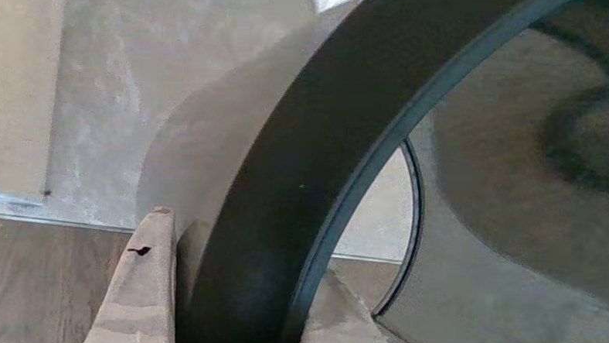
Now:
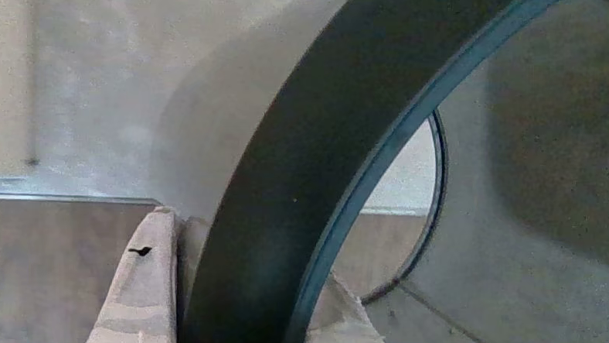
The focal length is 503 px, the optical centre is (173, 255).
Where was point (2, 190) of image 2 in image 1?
[19, 213]
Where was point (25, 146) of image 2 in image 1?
[42, 179]
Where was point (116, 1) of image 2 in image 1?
[125, 74]
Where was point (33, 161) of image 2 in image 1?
[47, 192]
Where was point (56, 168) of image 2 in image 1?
[65, 199]
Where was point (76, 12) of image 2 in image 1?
[94, 79]
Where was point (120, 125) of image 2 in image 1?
[121, 170]
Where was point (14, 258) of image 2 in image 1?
[22, 270]
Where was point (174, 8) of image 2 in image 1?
[170, 84]
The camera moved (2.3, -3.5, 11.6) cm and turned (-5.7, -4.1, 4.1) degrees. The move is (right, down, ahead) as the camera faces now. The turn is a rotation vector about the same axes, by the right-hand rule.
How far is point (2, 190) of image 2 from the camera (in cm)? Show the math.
Same point in image 1: (19, 213)
Lens distortion: small
Corrected for the turn = (19, 213) rotated by (5.7, 4.1, -4.1) degrees = (52, 173)
Shift in x = 52 - 2 = 50 px
Pixels from centre = 52 - 173 = -121 px
Depth = (focal length · move right - pixels from centre · move ahead) / shift = (503 · 2.3 - (-121) · 11.6) / 50 = (1156.9 - (-1403.6)) / 50 = 2560.5 / 50 = 51.2 cm
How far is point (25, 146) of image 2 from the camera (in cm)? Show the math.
Same point in image 1: (42, 179)
Lens distortion: small
Corrected for the turn = (42, 179) rotated by (5.7, 4.1, -4.1) degrees = (71, 137)
Shift in x = 71 - 25 = 46 px
Pixels from centre = 71 - 173 = -102 px
Depth = (focal length · move right - pixels from centre · move ahead) / shift = (503 · 2.3 - (-102) · 11.6) / 46 = (1156.9 - (-1183.2)) / 46 = 2340.1 / 46 = 50.9 cm
